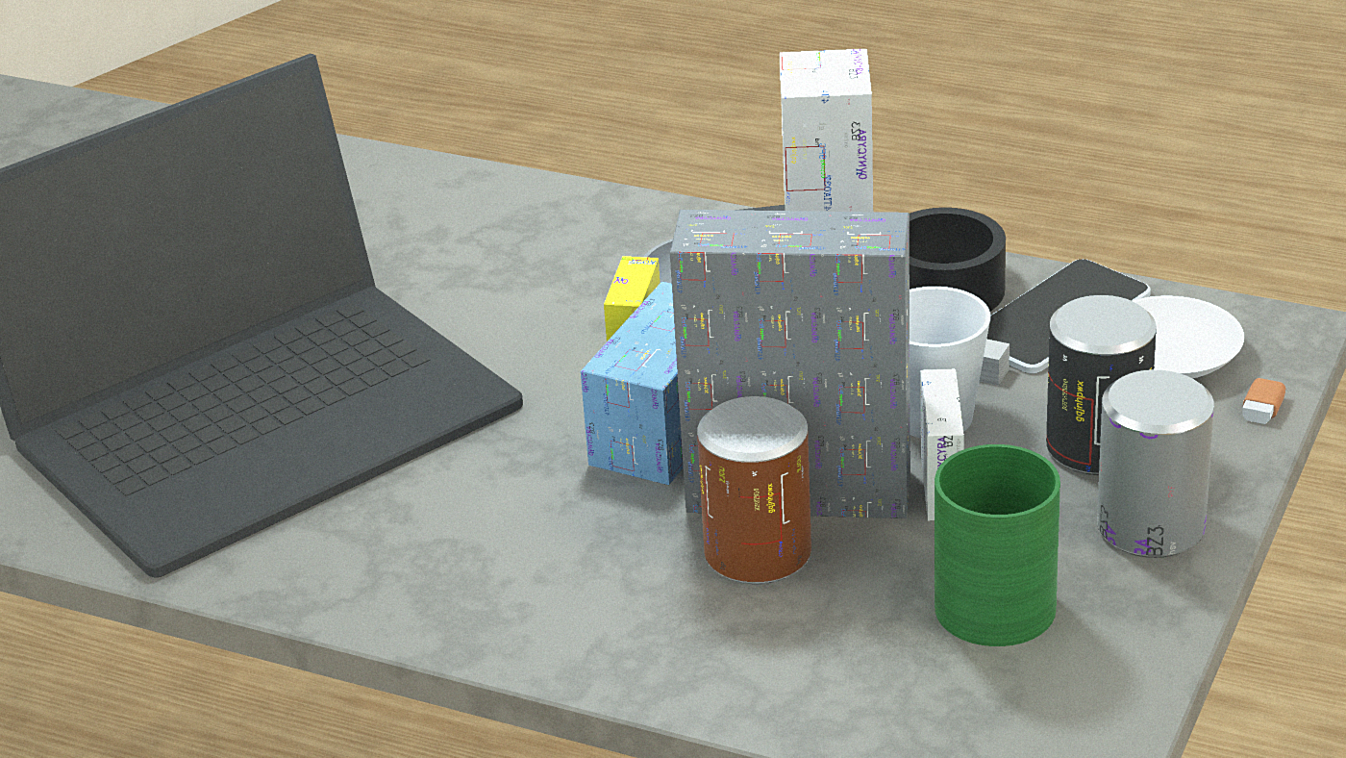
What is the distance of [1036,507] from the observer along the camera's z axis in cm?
172.9

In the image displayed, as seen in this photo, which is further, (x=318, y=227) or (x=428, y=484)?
(x=318, y=227)

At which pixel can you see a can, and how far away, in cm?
(1086, 369), 188.1 cm

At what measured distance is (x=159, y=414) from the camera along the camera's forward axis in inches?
80.23

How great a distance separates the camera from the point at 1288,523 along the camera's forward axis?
11.125 ft

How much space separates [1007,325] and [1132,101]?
2.325 meters

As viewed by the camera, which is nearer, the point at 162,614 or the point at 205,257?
the point at 162,614

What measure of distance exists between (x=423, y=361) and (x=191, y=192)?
21.7 centimetres

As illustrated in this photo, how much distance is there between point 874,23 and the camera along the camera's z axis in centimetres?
460.3

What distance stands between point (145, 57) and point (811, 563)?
3.028m

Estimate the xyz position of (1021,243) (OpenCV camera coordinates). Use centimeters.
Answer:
(51.2, -19.8, 398.2)

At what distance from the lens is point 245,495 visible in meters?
1.946

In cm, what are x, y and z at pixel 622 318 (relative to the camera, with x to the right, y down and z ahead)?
(-3.8, -4.5, 201.9)

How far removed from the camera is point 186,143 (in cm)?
205.4

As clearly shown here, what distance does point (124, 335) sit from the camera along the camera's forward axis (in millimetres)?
2057

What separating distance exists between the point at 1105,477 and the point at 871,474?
0.529 feet

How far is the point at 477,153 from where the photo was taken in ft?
14.101

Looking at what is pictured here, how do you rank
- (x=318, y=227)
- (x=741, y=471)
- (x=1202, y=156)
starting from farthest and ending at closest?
(x=1202, y=156)
(x=318, y=227)
(x=741, y=471)
